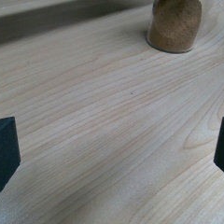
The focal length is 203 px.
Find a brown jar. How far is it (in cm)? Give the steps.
Position in the image: (174, 28)
Edge pixels: (150, 19), (198, 29)
Apparent size = √((198 - 150)² + (29 - 19)²) = 49 px
Actual size ≈ 4.9 cm
Depth = focal length · actual size / apparent size = 203 · 4.9 / 49 = 20.3 cm
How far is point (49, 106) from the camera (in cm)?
16.5
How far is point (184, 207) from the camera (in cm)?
11.5
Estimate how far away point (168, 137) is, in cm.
14.8
